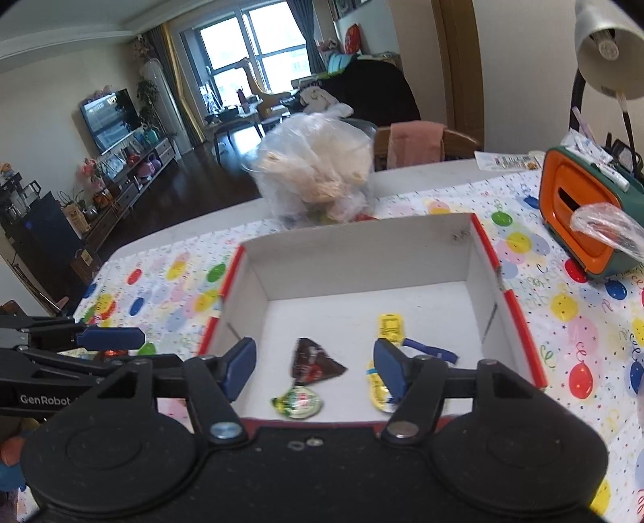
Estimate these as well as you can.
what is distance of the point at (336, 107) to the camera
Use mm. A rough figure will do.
498 millimeters.
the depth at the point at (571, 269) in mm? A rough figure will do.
319 millimeters.
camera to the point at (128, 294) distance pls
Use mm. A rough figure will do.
537 millimeters.
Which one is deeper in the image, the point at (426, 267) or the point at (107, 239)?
The point at (107, 239).
